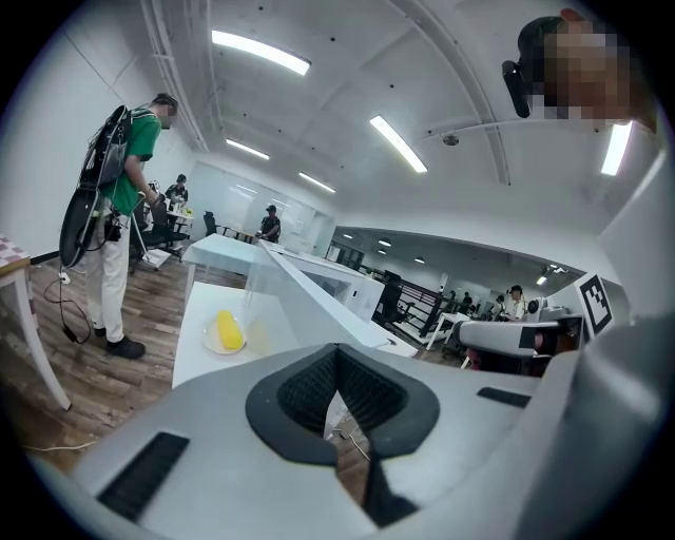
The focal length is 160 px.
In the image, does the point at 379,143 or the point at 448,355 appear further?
the point at 379,143

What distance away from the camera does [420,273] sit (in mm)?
4564

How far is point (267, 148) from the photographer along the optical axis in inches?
159.88

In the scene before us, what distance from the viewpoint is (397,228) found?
12.438 feet

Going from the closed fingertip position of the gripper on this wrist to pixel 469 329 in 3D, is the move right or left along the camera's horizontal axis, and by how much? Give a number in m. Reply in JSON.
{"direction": "right", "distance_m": 0.119}

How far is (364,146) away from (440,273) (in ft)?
12.948

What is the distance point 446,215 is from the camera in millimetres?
2794

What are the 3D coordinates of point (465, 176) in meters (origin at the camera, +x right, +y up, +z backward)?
(2.612, 1.839, -2.440)

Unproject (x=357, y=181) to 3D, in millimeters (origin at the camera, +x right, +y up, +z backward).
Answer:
(692, 2888, -4977)

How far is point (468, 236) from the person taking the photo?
2426mm

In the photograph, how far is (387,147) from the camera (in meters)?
2.915

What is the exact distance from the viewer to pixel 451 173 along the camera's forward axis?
2.652 m

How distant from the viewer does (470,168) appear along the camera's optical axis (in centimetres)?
222.0

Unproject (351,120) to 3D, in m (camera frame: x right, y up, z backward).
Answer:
(0.309, 2.976, -2.545)

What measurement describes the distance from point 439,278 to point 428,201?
2243mm

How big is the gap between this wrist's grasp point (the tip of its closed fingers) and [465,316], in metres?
3.503

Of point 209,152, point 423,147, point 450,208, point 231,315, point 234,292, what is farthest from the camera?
point 209,152

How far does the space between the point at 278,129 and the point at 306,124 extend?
3.143 feet

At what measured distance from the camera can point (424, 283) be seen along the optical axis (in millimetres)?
4439

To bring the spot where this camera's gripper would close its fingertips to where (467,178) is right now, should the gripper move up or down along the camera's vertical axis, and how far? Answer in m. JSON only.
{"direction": "up", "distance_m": 1.831}

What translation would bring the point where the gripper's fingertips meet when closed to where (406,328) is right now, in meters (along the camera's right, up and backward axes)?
(1.528, -1.294, -3.093)

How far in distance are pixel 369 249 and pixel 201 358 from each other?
5954 mm

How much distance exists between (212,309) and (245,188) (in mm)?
5186

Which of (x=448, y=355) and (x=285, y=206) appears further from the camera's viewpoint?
(x=285, y=206)

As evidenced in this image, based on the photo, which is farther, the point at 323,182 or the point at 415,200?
the point at 323,182

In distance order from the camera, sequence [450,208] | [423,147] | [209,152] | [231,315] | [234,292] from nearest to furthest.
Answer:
[231,315], [234,292], [423,147], [450,208], [209,152]

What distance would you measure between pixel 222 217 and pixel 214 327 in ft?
16.638
